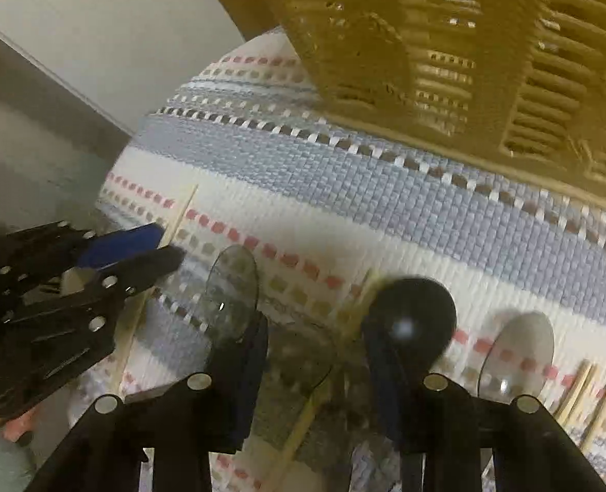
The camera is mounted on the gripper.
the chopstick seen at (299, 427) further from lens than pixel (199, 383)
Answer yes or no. Yes
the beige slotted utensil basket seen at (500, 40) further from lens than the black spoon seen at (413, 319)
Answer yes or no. No
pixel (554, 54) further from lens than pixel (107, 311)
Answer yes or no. No
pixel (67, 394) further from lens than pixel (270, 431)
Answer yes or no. Yes
